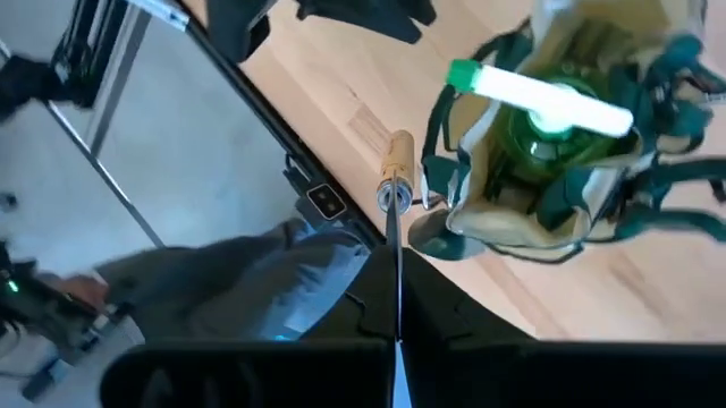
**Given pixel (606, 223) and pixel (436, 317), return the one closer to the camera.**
pixel (436, 317)

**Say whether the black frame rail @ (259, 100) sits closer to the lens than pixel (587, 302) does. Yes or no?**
no

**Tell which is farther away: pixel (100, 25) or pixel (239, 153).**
pixel (239, 153)

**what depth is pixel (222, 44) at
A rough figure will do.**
8 inches

